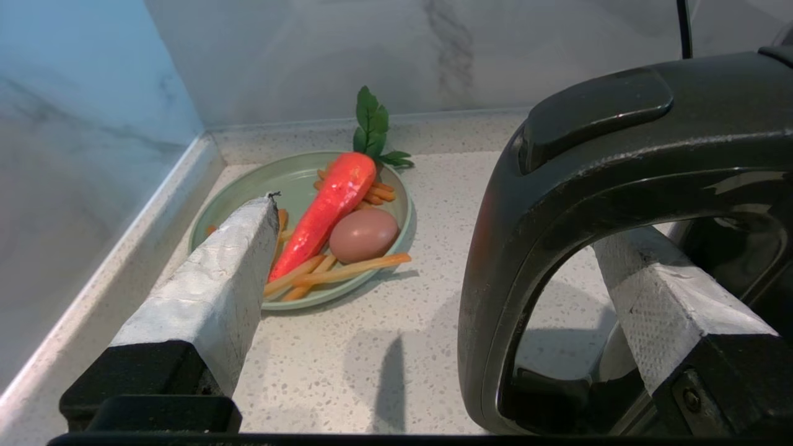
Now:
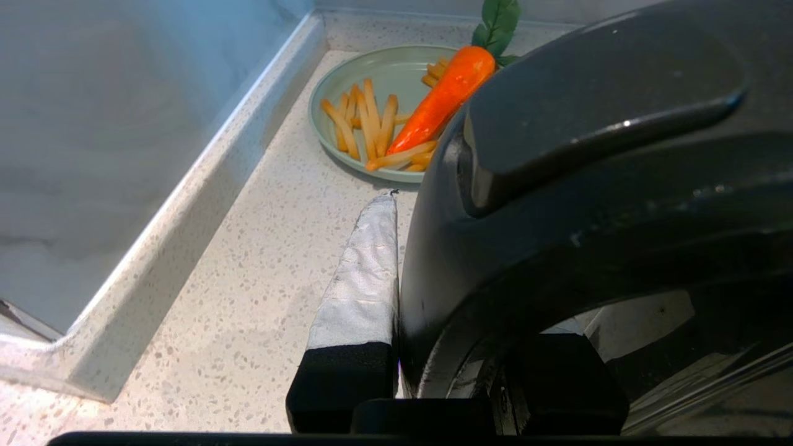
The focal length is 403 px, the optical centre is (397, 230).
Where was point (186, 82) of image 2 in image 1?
[27, 253]
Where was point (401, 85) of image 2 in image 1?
[291, 196]
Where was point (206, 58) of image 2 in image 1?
[55, 221]
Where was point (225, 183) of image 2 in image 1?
[92, 344]
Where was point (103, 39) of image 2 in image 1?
out of view
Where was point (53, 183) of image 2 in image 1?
out of view
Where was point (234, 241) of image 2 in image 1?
hidden
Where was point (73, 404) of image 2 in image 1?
out of view
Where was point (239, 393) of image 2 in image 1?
out of view
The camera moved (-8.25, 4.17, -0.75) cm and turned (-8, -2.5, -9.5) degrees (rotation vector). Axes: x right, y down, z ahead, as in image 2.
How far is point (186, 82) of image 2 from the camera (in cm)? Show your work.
Same point in image 1: (27, 253)
Lens distortion: small
Corrected for the turn = (27, 253) rotated by (8, 2.5, 9.5) degrees = (60, 139)
Shift in x = 60 - 186 = -126 px
Pixels from centre = 60 - 397 = -337 px
Depth = (focal length · move right - pixels from centre · move ahead) / shift = (403 · (-8.25) - (-337) · (-0.75)) / (-126) = (-3324.75 - 252.75) / (-126) = -3577.5 / (-126) = 28.4 cm
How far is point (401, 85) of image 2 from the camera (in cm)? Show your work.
Same point in image 1: (291, 196)
Lens distortion: small
Corrected for the turn = (291, 196) rotated by (8, 2.5, 9.5) degrees = (319, 123)
Shift in x = 319 - 401 = -82 px
Pixels from centre = 319 - 397 = -78 px
Depth = (focal length · move right - pixels from centre · move ahead) / shift = (403 · (-8.25) - (-78) · (-0.75)) / (-82) = (-3324.75 - 58.5) / (-82) = -3383.25 / (-82) = 41.3 cm
